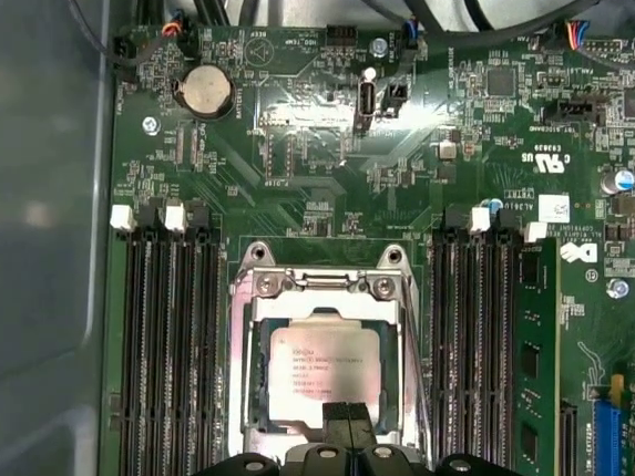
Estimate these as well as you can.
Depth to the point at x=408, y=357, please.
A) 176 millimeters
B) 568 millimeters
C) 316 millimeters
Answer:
A
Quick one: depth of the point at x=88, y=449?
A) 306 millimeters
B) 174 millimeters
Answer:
B
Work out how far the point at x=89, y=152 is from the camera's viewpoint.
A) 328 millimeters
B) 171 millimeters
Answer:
B
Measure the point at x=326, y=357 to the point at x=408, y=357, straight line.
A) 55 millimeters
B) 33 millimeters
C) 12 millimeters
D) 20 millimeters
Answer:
B
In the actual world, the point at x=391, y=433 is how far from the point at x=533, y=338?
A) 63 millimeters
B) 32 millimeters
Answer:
A
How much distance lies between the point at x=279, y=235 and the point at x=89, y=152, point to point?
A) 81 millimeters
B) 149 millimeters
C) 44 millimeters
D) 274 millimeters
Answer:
A
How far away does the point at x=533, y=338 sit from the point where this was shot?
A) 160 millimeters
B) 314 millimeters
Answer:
A
